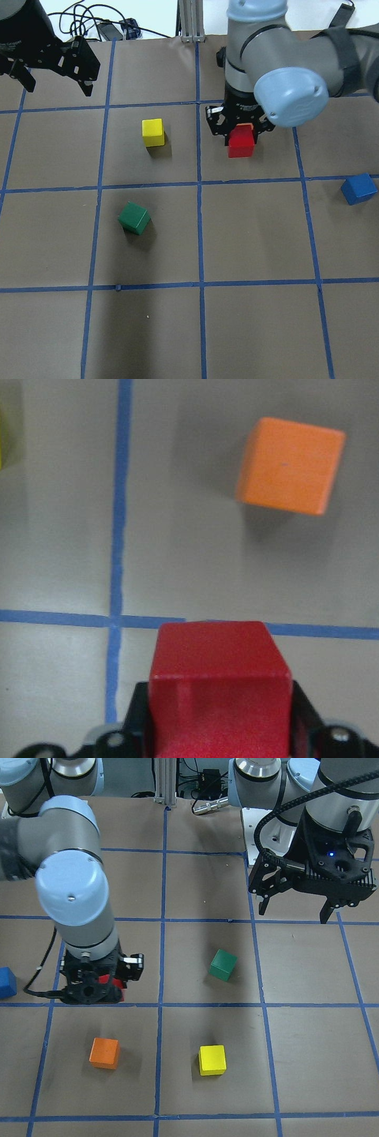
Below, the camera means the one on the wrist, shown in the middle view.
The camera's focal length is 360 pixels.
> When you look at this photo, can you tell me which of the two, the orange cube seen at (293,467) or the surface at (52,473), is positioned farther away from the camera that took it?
The surface at (52,473).
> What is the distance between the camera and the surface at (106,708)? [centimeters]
About 30.3cm.
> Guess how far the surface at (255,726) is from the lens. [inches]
About 5.0in.
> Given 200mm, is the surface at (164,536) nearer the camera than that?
Nope.
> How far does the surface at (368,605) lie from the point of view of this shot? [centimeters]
About 28.1cm.
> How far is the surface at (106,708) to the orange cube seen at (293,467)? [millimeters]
About 236mm.
